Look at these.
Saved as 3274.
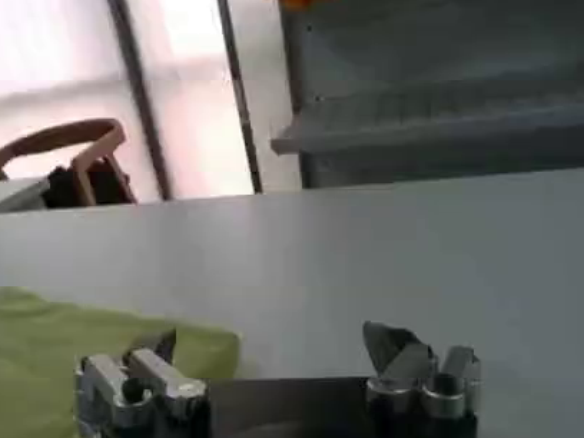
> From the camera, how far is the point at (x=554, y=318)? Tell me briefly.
From the lens, the point at (x=554, y=318) is about 11.8in away.
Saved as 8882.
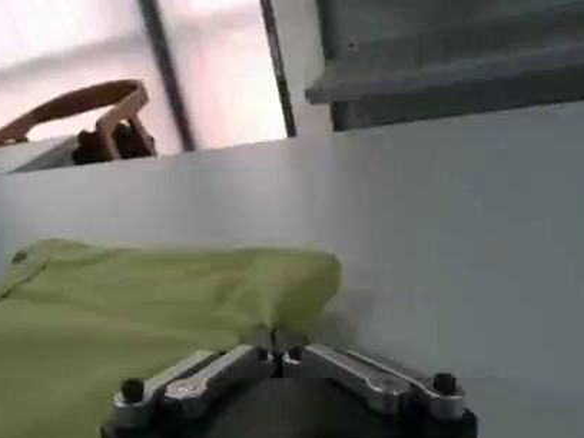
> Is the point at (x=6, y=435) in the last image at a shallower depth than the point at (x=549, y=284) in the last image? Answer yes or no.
Yes
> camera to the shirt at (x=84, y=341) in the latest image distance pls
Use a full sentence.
The shirt at (x=84, y=341) in the latest image has a depth from the camera of 10.4in.
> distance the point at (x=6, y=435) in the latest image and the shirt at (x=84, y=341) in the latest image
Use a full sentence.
The distance of the point at (x=6, y=435) in the latest image from the shirt at (x=84, y=341) in the latest image is about 2.5in.
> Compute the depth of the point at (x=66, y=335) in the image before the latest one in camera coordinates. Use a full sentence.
Seen from the camera, the point at (x=66, y=335) in the image before the latest one lies at a depth of 14.4in.
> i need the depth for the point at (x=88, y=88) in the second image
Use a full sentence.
Seen from the camera, the point at (x=88, y=88) in the second image lies at a depth of 72.8in.
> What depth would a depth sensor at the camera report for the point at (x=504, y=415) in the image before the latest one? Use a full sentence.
The distance between the lens and the point at (x=504, y=415) in the image before the latest one is 9.3in.
